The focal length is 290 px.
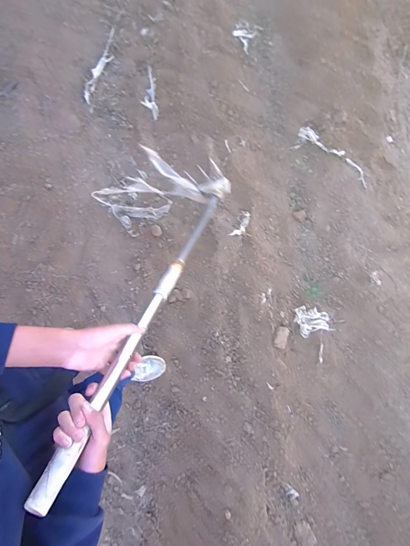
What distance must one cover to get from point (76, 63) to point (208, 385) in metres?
1.764

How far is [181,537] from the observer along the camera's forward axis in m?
1.096

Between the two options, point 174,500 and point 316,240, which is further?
point 316,240

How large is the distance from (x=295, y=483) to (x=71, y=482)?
1.124 m

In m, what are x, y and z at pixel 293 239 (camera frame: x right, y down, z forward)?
(0.443, -0.165, 1.462)

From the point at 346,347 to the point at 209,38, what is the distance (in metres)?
1.748

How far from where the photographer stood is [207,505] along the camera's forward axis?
1113 mm

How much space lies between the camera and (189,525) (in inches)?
43.40

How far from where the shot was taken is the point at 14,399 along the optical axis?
1.334 ft

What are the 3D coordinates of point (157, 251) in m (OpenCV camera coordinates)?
(-0.225, -0.102, 1.385)

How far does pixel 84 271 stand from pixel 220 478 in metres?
1.014

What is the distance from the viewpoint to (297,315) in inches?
53.20

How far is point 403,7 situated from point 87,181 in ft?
6.733

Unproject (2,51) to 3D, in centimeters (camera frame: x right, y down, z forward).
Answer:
(-102.7, -112.8, 149.2)

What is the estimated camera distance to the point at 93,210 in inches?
54.88

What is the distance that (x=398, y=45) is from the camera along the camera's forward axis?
165.8 centimetres

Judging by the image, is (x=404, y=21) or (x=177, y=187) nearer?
(x=177, y=187)

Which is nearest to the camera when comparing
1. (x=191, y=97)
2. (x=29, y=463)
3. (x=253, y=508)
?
(x=29, y=463)

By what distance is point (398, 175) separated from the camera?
1479 millimetres

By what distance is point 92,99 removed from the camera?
1.515 m

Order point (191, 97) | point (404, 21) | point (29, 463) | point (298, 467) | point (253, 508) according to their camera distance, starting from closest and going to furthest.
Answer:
point (29, 463) → point (253, 508) → point (298, 467) → point (191, 97) → point (404, 21)

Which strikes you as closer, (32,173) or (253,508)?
(253,508)

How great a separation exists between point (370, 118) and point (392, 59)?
1.321 ft
